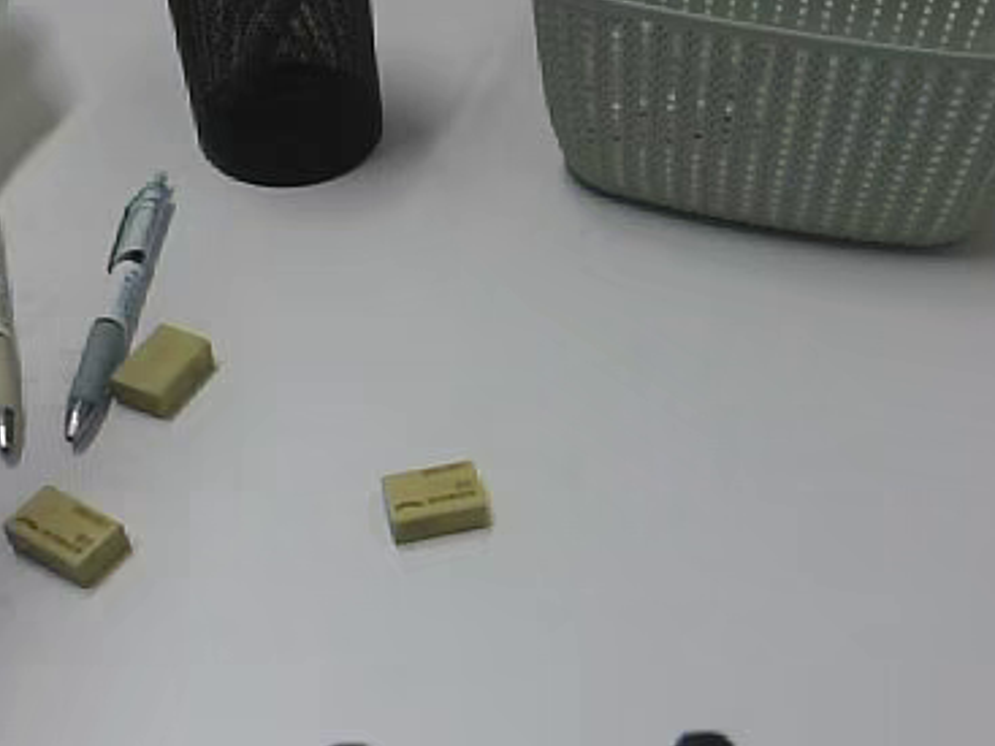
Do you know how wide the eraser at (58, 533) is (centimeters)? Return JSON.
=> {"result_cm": 2.2}
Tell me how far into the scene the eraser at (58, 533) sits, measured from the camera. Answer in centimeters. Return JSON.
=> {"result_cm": 41.3}
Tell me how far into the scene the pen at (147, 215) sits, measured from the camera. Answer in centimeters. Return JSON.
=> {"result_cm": 51.3}
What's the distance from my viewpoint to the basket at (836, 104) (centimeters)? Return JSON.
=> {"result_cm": 46.2}
